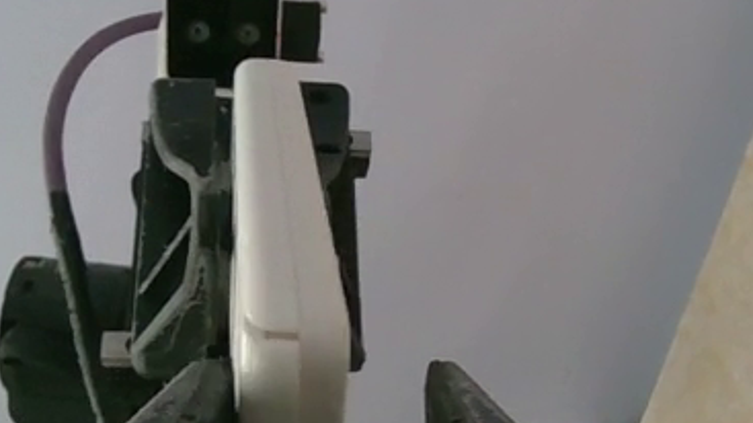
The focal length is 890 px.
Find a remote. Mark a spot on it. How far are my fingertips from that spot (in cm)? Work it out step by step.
Where the fingertips would meet: at (327, 377), depth ~ 14.9 cm
Remote: at (286, 311), depth ~ 13.1 cm
Forward = object depth - fingertip depth = 13.1 - 14.9 = -1.8 cm
Right of the fingertips ~ -0.6 cm
Down from the fingertips ~ -1.2 cm
Distance = sqrt(forward**2 + right**2 + down**2) = sqrt((-1.8)**2 + (-0.6)**2 + (-1.2)**2) = 2.2 cm
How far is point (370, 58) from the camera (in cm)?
67.5
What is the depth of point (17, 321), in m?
0.342
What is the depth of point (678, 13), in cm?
68.1
